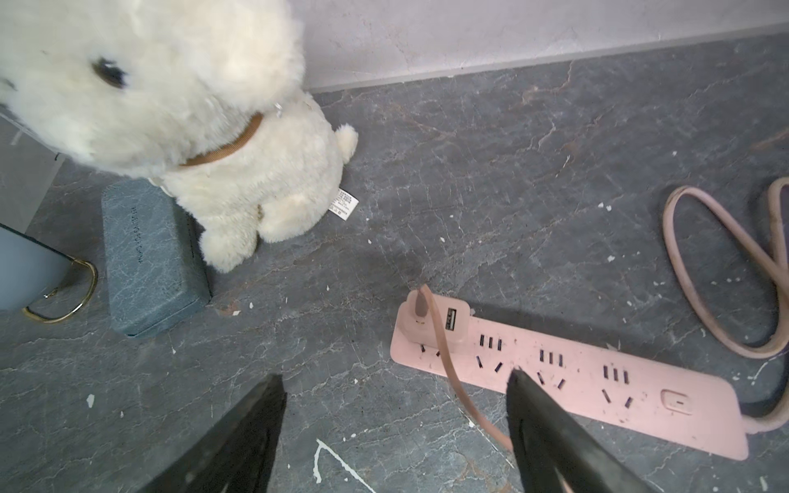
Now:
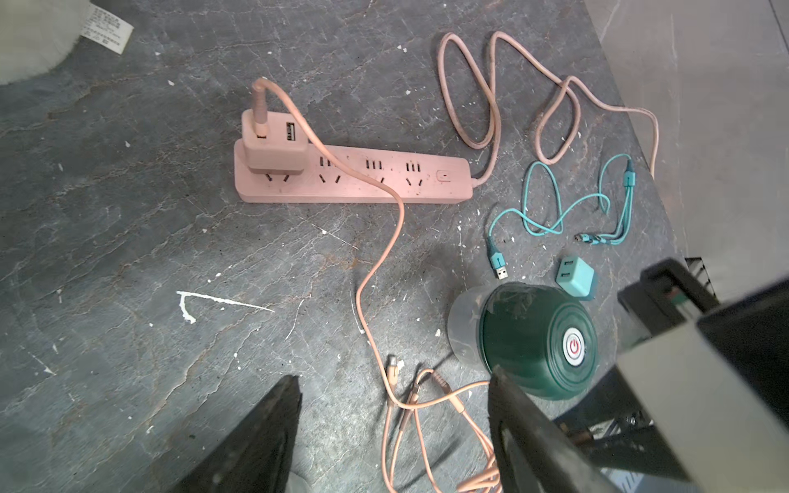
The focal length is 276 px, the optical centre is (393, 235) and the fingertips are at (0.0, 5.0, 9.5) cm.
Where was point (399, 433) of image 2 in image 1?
out of view
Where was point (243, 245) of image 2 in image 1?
[382, 410]
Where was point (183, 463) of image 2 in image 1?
out of view
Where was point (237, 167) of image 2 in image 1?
[396, 330]
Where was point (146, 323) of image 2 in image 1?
[286, 463]
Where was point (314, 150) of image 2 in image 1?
[475, 328]
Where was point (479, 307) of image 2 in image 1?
out of view
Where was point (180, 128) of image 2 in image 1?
[365, 279]
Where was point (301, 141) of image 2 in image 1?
[459, 331]
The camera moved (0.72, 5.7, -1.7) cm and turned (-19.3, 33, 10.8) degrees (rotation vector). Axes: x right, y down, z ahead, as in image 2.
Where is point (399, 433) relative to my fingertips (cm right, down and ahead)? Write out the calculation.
In image 1: out of view, so can't triangulate
Estimated depth ≈ 25.8 cm
Right of the camera ≈ 0.5 cm
Down from the camera ≈ 17.3 cm
From the fingertips = (right, down, depth) - fingertips = (0.5, 17.3, 25.8) - (0.0, 5.0, 9.5) = (0.5, 12.3, 16.3) cm
Between the fingers? no
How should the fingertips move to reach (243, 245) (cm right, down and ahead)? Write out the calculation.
In image 1: (382, 410)
Lens distortion: small, but non-square pixels can throw off triangulation
Estimated depth ≈ 22.8 cm
Right of the camera = (x - centre x) × depth / focal length = (243 - 393) × 22.8 / 276 = -12.4 cm
Down from the camera = (y - centre y) × depth / focal length = (245 - 235) × 22.8 / 276 = 0.8 cm
From the fingertips = (right, down, depth) - fingertips = (-12.4, 0.8, 22.8) - (0.0, 5.0, 9.5) = (-12.4, -4.2, 13.3) cm
Between the fingers? no
